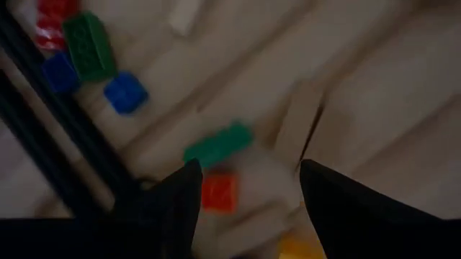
| the green brick at pixel (85, 35) actual length | 0.067 meters |
